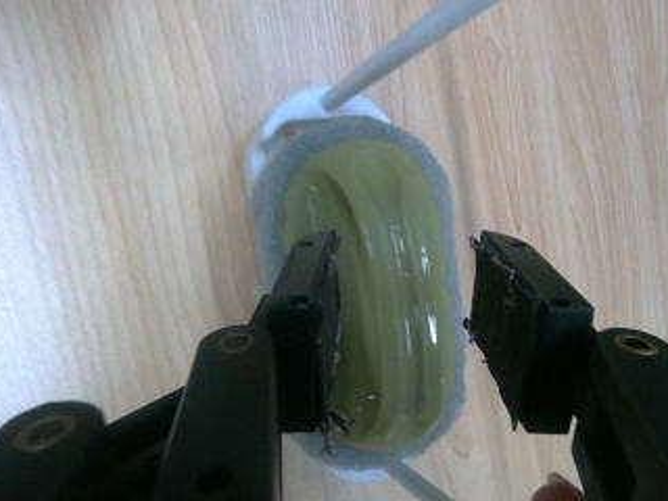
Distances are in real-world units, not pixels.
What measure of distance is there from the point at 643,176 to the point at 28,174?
0.363 meters

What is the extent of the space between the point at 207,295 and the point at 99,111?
8.3 cm

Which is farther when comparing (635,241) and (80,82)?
(635,241)

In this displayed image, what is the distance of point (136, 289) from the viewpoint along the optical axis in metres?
0.184

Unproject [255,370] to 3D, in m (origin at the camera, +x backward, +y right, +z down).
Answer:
(-0.064, -0.011, 0.017)

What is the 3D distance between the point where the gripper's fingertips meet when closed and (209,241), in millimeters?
108

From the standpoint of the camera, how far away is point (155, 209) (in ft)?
0.613

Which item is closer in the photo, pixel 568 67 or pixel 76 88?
pixel 76 88

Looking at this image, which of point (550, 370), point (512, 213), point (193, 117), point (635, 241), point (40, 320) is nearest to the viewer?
point (550, 370)

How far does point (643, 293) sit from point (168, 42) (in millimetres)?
336

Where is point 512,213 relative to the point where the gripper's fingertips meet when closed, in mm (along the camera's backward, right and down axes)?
(-151, 90, -28)

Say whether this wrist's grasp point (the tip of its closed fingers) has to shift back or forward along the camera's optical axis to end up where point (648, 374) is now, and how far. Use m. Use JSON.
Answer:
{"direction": "back", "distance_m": 0.052}

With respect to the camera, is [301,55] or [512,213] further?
[512,213]

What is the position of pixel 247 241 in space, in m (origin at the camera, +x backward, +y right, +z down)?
(-0.200, -0.037, -0.004)

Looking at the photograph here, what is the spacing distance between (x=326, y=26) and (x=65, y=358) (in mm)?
179

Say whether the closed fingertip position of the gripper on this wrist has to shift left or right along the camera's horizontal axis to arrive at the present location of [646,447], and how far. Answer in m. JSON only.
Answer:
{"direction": "right", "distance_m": 0.020}

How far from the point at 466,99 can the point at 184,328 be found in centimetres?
18.8

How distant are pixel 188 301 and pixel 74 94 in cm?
9.0

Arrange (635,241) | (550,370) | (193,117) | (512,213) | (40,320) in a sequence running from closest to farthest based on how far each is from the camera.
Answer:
(550,370) → (40,320) → (193,117) → (512,213) → (635,241)

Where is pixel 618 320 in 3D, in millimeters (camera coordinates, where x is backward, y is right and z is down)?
(-300, 197, 48)

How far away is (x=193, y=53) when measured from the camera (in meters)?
0.192

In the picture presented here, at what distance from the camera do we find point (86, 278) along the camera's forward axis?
7.00 inches

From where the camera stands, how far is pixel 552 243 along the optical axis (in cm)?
27.5

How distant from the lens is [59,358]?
0.570 ft

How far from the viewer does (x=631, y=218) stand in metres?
0.306

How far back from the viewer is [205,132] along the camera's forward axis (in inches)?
7.64

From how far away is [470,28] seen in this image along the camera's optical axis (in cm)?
25.1
